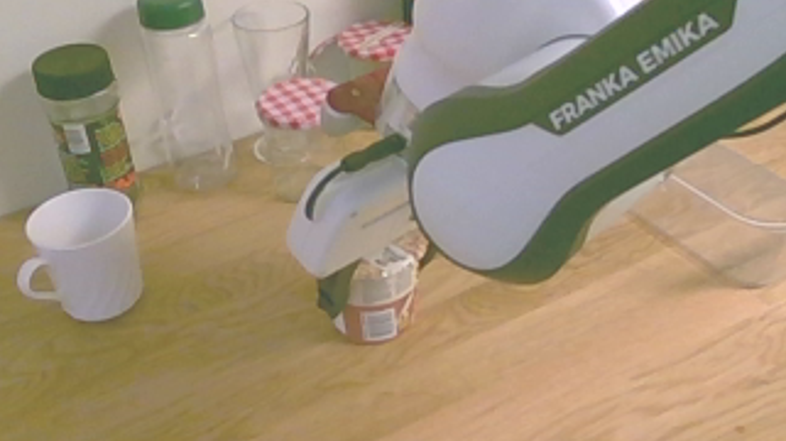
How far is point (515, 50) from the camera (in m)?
0.514
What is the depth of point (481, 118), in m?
0.433
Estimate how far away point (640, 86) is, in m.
0.378
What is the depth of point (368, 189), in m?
0.581
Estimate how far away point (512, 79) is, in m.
0.463
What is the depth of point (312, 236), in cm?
60.1
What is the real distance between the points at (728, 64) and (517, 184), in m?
0.106
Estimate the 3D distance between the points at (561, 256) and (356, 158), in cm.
17.1
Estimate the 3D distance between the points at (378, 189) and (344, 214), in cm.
2.6
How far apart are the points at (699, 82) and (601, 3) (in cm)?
13.3
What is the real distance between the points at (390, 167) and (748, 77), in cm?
27.6
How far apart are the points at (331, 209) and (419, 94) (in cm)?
8.7
